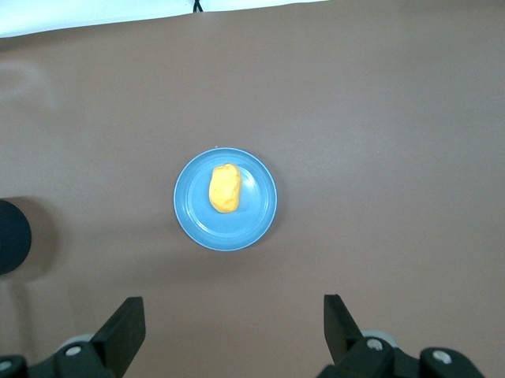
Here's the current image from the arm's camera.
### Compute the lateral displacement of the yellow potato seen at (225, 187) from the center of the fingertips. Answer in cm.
Estimate: 3.8 centimetres to the left.

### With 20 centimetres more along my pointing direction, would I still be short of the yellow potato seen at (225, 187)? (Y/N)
Y

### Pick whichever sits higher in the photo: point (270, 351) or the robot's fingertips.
In the photo, the robot's fingertips appear higher than point (270, 351).

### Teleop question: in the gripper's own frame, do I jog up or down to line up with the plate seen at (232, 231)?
Go down.

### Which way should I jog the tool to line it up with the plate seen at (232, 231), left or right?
left

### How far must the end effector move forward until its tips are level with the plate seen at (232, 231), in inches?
Estimated 16.9 inches.

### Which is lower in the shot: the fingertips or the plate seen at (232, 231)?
In the shot, the fingertips appear lower than the plate seen at (232, 231).

